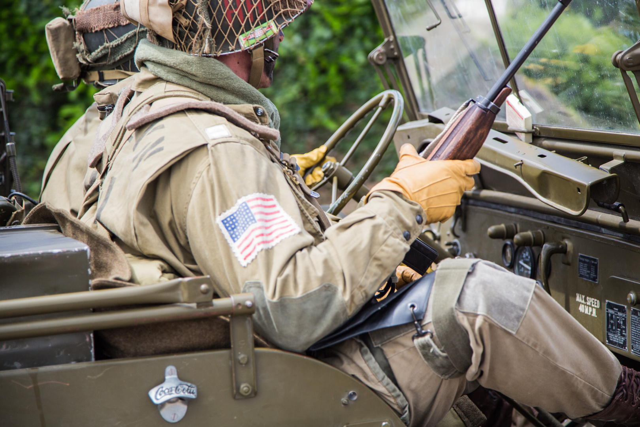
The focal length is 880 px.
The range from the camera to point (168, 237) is 114.5 centimetres.
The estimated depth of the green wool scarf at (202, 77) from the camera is 124.5 centimetres.
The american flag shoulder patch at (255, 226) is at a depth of 107.3 centimetres.
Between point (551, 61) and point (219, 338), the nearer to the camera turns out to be point (219, 338).
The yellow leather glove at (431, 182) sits 120.1 centimetres from the camera.
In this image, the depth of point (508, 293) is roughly 112.3 centimetres.
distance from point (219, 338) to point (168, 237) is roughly 15.7 centimetres
